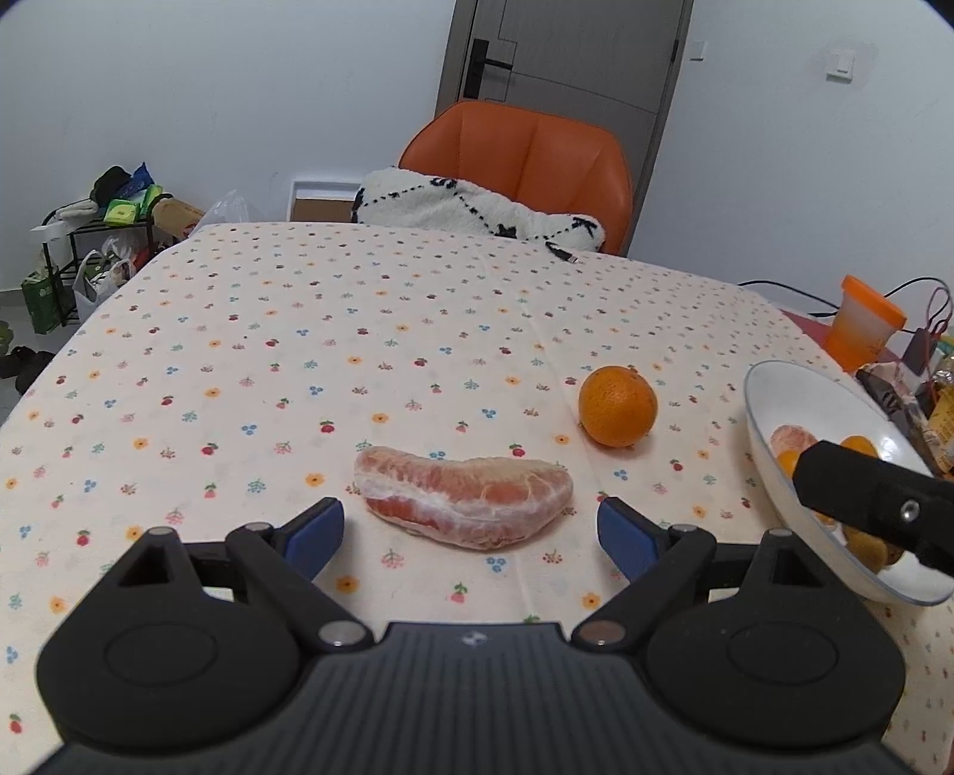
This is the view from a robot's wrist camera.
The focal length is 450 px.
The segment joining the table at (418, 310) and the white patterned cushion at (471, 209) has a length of fifty-four centimetres.
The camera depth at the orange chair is eighty-two centimetres.
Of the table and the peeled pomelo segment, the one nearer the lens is the peeled pomelo segment.
